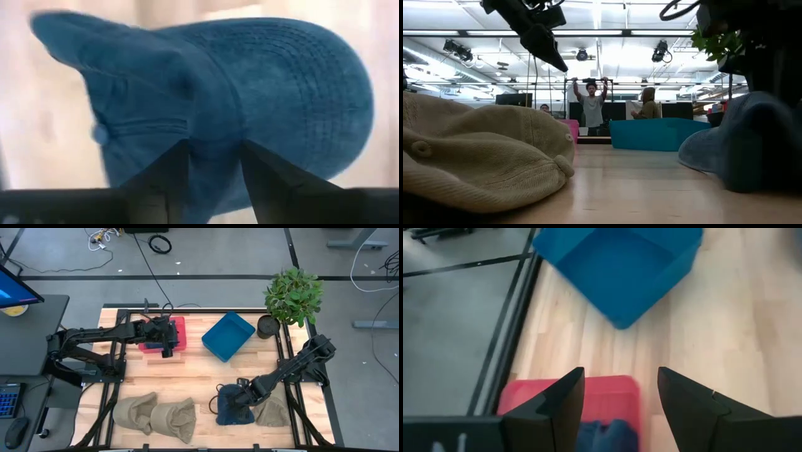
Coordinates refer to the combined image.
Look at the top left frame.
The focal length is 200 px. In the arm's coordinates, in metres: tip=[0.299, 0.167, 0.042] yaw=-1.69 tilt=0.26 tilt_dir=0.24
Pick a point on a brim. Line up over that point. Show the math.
Brim: pixel (311, 74)
Going straight down, the gripper lands at: (217, 147)
Error right in the image ≈ 0.055 m
Error up in the image ≈ 0.041 m
Image right, in the arm's axes = (cos(yaw), sin(yaw)) = (cos(-1.69), sin(-1.69)) = (-0.119, -0.993)
Image up, in the arm's axes = (-sin(yaw), cos(yaw)) = (0.993, -0.119)
Move = error right · image right + error up · image up = 0.055 · (-0.119, -0.993) + 0.041 · (0.993, -0.119) = (0.034, -0.059) m
Target = tip + move = (0.299, 0.167) + (0.034, -0.059) = (0.333, 0.108) m
Length of the move = √(0.034² + (-0.059)²) = 0.068 m
Lined up to begin with (within 0.02 m)? 0.068 ≥ 0.02, so no
